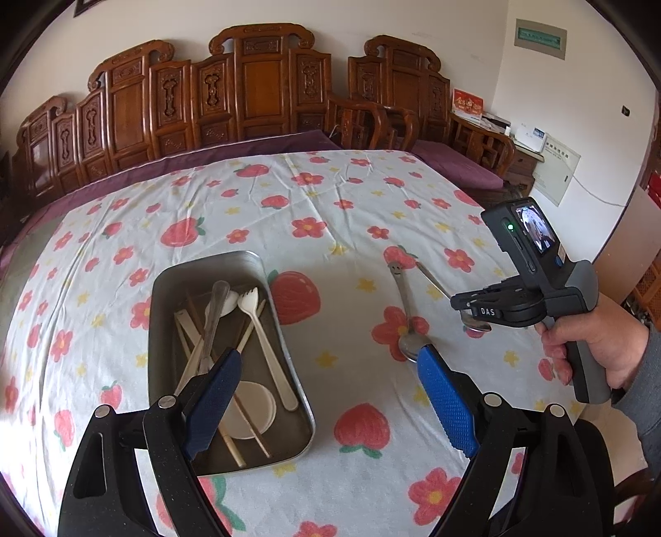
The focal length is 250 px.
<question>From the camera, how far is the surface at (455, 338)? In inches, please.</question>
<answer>10.5in</answer>
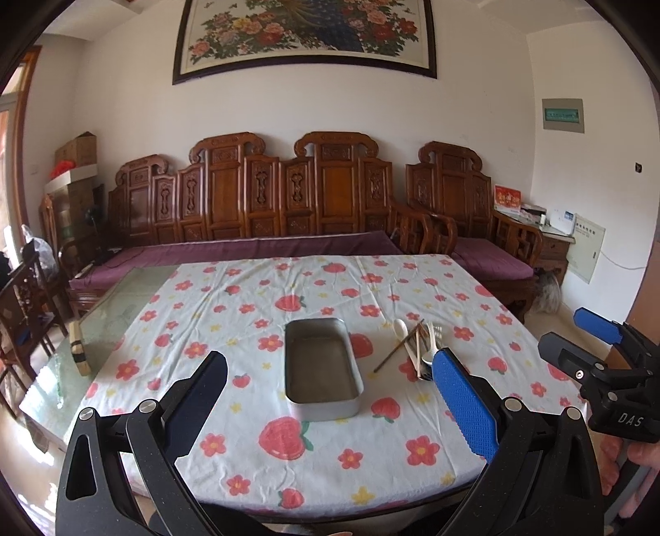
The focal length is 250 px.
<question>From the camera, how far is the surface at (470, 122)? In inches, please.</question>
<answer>53.6in</answer>
